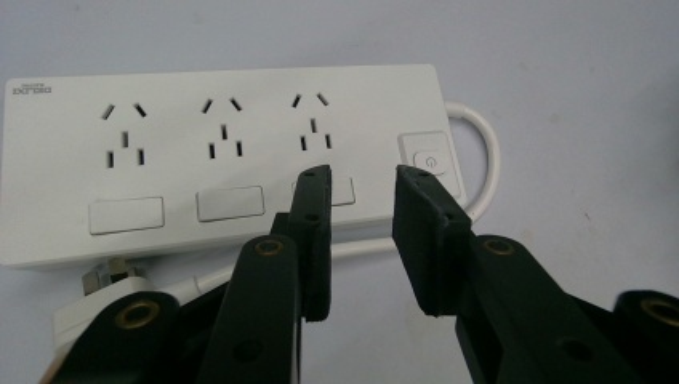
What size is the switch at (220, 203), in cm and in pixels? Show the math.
Actual span ~ 2.9 cm
Edges: (197, 206), (264, 199)
Span in pixels = sqrt((264 - 197)**2 + (206 - 199)**2) = 67 px
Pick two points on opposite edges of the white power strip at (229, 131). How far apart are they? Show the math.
Actual span ~ 8.3 cm
Edges: (227, 72), (233, 240)
Span in pixels = sqrt((233 - 227)**2 + (240 - 72)**2) = 168 px
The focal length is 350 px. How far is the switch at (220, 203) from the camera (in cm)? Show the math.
Distance from the camera = focal length * actual span / span in pixels = 350 * 2.9 / 67 = 15.1 cm
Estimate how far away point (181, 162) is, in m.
0.16
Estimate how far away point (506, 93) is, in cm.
22.6
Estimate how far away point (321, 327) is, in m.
0.17
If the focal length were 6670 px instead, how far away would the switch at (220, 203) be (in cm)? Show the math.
Distance from the camera = focal length * actual span / span in pixels = 6670 * 2.9 / 67 = 288.7 cm
